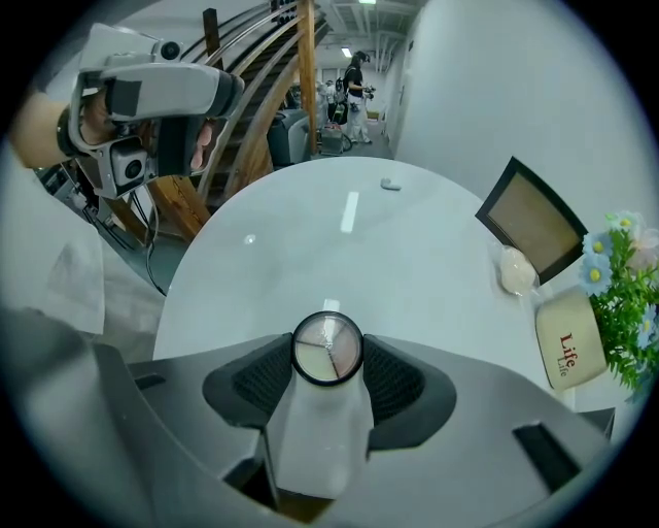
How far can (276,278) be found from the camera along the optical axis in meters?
0.142

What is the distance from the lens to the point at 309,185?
231 mm

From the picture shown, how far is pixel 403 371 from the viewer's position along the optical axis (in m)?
0.055

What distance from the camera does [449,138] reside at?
1.944 ft

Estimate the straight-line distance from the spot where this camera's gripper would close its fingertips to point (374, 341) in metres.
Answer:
0.042

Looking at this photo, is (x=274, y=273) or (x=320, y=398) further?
(x=274, y=273)

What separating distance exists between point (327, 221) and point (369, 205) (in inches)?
2.50

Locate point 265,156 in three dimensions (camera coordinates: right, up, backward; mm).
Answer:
(-577, 951, -1211)

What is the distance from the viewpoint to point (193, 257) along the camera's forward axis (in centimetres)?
15.8

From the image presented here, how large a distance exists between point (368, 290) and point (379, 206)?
123 millimetres

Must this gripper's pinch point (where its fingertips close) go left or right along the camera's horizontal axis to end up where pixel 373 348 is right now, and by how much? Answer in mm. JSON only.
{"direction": "right", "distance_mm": 33}

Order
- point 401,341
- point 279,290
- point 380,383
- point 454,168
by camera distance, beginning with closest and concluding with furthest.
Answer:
point 380,383
point 401,341
point 279,290
point 454,168

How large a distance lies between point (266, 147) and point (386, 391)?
167.3cm

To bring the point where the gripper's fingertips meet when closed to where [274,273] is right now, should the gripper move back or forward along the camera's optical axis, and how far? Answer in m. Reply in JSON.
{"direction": "forward", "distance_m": 0.038}

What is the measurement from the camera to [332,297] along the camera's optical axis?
131mm

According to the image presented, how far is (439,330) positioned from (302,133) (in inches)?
81.18

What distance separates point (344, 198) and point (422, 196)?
0.422ft

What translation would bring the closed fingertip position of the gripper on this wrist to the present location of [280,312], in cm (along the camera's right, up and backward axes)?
(-3.3, 0.9, -1.7)

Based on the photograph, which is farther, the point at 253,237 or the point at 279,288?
the point at 253,237

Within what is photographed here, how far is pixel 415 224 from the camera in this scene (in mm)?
180

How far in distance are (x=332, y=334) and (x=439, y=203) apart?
0.809 feet

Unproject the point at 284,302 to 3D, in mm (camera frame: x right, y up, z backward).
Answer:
(-38, -37, -129)

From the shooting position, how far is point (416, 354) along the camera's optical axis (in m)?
0.102

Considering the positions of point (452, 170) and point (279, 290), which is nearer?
point (279, 290)

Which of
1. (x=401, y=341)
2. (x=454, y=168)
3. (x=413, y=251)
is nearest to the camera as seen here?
(x=401, y=341)

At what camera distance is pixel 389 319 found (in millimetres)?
118

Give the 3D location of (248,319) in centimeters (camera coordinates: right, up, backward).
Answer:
(-6.8, -5.1, -12.0)
